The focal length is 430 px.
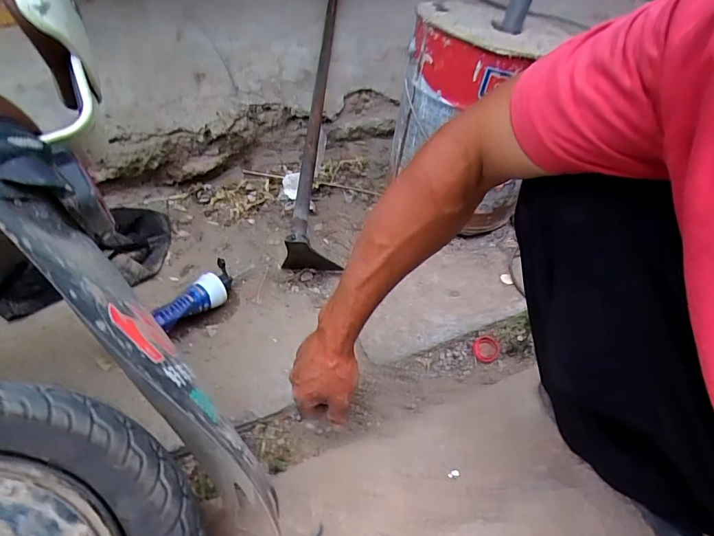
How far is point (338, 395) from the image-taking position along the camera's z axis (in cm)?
48.9

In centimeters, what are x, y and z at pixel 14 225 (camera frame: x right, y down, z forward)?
(-27.2, -3.4, 34.2)

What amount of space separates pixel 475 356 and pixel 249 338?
35.8 cm

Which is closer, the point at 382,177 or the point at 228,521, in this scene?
the point at 228,521

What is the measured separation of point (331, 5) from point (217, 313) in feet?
2.76

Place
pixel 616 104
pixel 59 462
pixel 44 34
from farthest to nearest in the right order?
pixel 44 34, pixel 59 462, pixel 616 104

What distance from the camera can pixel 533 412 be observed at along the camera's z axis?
60.0 cm

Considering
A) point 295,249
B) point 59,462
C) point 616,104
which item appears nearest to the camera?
point 616,104

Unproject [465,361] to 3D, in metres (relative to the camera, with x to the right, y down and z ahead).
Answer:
(0.170, 0.147, 0.680)

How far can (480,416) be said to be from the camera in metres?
0.59

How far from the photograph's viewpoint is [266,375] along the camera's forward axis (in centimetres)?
63.1

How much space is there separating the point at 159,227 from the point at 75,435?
1.781 ft

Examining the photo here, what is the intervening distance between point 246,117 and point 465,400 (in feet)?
2.30

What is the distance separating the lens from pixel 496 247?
82.9 centimetres

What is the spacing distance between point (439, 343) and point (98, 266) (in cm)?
47.8

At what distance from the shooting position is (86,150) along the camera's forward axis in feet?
1.53

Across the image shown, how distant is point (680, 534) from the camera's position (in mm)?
464

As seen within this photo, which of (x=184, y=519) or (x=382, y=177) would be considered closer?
(x=184, y=519)

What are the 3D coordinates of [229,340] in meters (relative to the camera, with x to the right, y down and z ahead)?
(-0.198, 0.113, 0.671)

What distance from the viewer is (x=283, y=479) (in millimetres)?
528

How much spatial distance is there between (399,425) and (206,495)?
25.7cm

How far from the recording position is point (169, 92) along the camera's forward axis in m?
0.90

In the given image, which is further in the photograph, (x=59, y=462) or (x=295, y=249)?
(x=295, y=249)
